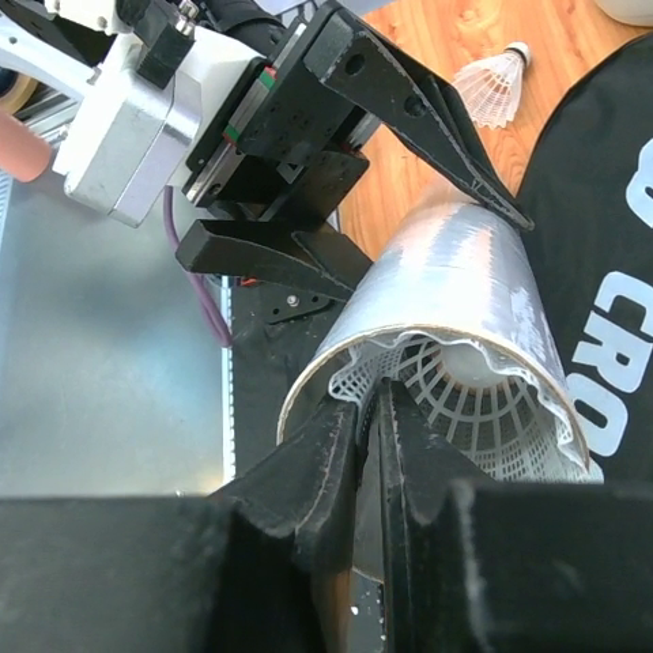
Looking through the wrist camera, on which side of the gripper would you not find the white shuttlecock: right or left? left
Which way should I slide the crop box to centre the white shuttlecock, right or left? right
